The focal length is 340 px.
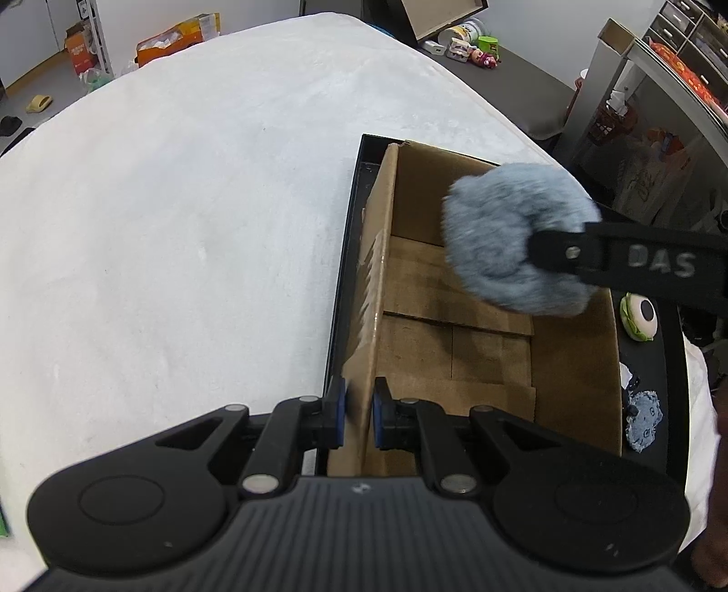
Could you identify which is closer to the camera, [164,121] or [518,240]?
[518,240]

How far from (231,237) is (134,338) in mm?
106

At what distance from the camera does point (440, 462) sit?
6.5cm

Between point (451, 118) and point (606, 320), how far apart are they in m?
0.30

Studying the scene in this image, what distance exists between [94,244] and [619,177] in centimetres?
89.9

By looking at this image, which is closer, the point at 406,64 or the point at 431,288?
the point at 431,288

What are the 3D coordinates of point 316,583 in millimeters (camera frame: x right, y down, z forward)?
(-6, 39, 35)

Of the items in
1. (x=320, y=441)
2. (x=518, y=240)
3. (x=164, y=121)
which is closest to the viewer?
(x=320, y=441)

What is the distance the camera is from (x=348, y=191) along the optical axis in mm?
279

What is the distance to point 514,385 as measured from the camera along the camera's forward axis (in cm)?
21.7

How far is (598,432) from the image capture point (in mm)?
146

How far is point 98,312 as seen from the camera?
20.1 cm

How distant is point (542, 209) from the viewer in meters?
0.13

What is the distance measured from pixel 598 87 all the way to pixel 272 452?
524 millimetres

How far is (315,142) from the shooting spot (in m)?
0.30

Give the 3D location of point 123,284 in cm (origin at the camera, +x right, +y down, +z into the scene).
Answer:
(-18.2, -1.5, 21.4)

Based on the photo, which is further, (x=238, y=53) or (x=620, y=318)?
(x=238, y=53)

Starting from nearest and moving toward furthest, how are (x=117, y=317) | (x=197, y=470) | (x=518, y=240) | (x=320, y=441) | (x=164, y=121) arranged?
(x=197, y=470) < (x=320, y=441) < (x=518, y=240) < (x=117, y=317) < (x=164, y=121)

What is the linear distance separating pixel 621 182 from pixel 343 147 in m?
0.62

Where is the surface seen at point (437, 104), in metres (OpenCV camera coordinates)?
(0.096, -0.245, 0.358)

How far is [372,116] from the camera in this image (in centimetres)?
33.1

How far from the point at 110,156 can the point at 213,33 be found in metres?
1.08

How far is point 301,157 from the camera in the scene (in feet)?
0.95
